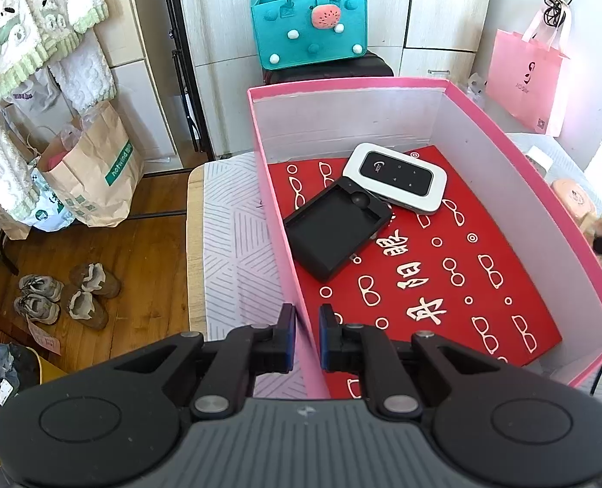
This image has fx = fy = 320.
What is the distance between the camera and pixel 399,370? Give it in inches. 2.9 inches.
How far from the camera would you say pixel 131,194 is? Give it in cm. 95.5 centimetres.
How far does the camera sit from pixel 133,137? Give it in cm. 109.8 centimetres.
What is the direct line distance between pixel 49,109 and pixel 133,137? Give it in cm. 38.5 centimetres.
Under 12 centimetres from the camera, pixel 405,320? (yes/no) No.
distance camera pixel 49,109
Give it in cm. 85.8 centimetres.
